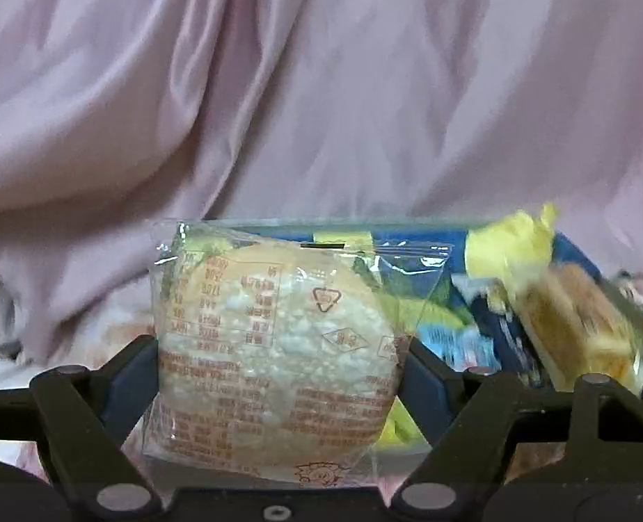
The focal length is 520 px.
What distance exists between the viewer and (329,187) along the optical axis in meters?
0.54

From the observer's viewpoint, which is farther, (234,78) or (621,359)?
(234,78)

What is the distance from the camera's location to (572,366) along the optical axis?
29.7 centimetres

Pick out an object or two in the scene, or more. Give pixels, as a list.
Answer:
- clear-wrapped rice cracker (272, 356)

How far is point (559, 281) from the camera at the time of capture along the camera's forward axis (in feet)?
1.15

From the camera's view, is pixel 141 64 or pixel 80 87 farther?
pixel 141 64

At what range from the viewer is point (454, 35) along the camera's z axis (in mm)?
476

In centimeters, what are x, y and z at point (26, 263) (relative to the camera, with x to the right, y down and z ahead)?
(-21.6, 0.5, 33.9)

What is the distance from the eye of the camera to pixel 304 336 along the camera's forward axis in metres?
0.13

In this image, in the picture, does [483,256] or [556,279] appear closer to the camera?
[556,279]

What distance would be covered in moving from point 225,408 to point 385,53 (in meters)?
0.45

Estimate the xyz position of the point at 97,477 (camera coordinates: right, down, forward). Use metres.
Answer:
(-0.031, 0.031, 0.064)

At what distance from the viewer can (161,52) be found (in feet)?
1.10

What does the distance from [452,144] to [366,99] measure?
0.334 feet

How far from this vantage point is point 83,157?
30.4 centimetres

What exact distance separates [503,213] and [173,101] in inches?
16.03

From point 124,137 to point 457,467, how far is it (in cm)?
32.0

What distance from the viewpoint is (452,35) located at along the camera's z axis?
1.561 ft
